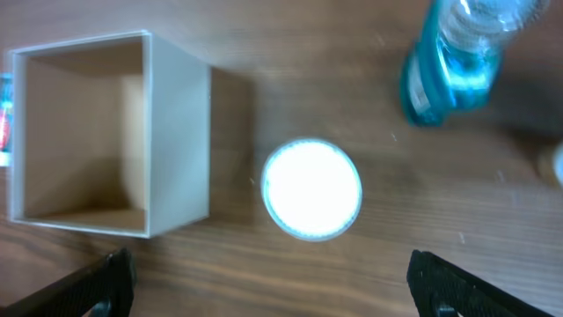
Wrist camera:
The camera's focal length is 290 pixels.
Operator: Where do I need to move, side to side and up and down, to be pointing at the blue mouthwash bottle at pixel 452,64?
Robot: 102 millimetres right / 52 millimetres up
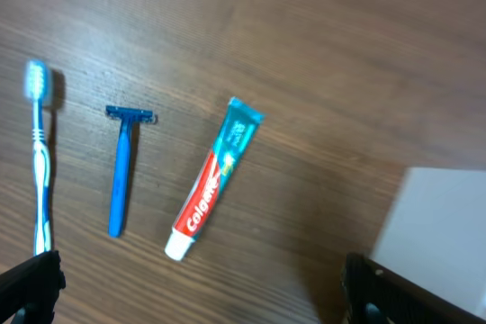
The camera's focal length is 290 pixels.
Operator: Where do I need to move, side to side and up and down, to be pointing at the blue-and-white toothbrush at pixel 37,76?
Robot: 137 millimetres left / 31 millimetres up
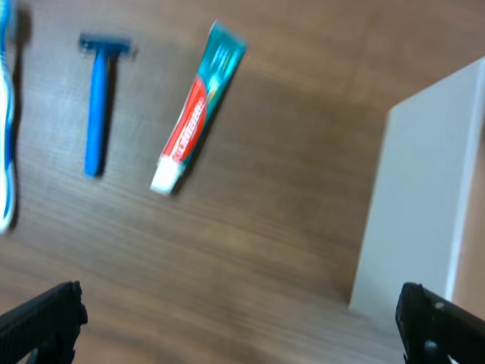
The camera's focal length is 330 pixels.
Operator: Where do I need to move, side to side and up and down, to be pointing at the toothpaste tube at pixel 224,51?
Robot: 14 millimetres left / 51 millimetres up
